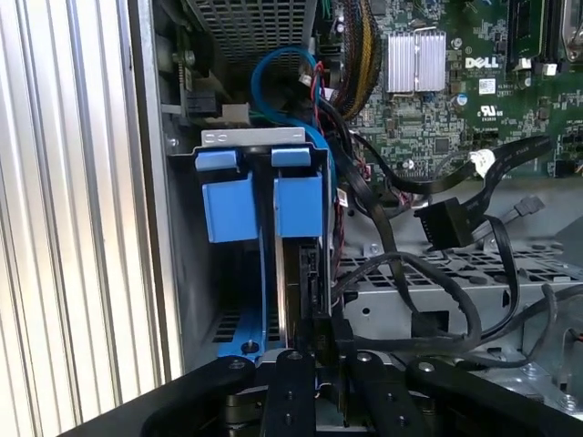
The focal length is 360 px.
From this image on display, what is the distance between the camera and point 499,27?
0.900 feet

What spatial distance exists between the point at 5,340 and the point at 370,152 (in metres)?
0.368

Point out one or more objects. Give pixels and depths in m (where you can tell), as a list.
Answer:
- board [437, 119]: 0.285 m
- black wire [361, 271]

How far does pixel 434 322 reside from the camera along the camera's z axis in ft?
0.743

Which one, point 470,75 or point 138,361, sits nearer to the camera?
point 470,75

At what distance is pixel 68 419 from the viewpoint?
1.118 feet

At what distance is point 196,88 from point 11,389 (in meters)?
0.349

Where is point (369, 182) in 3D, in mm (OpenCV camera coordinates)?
(62, -33, 291)

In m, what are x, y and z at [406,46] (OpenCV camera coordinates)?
(0.086, -0.133, 0.270)

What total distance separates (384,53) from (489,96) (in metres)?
0.091

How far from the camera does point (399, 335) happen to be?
229 mm

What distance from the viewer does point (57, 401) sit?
33.8 cm

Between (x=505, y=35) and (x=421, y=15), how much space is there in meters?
0.067

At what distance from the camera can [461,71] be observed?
27.9cm

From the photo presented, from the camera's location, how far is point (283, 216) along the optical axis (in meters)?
0.158

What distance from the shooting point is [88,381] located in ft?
1.101

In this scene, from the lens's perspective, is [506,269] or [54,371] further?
[54,371]

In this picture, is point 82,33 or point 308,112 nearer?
point 308,112
